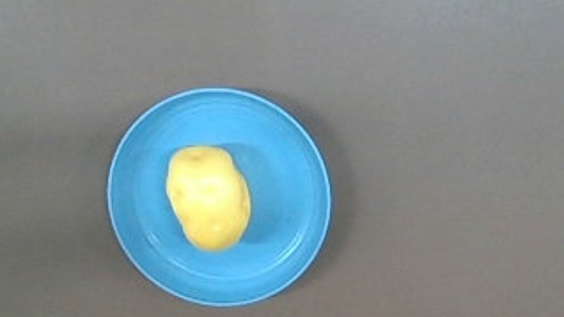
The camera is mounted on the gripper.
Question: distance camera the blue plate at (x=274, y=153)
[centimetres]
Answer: 60.4 centimetres

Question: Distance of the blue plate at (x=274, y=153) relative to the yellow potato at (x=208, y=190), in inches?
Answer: 2.8 inches

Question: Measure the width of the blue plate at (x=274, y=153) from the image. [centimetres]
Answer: 19.9 centimetres

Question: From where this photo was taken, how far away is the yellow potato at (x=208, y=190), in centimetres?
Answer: 56.3 centimetres

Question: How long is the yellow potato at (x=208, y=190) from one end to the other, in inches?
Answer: 3.5 inches

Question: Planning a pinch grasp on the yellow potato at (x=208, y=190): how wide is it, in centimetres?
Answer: 6.3 centimetres

